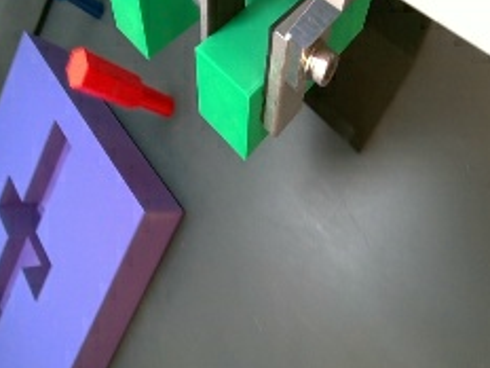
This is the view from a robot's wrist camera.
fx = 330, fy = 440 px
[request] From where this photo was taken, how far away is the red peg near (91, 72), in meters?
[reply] 0.229m
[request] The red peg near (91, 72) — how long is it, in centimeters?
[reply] 9.7cm
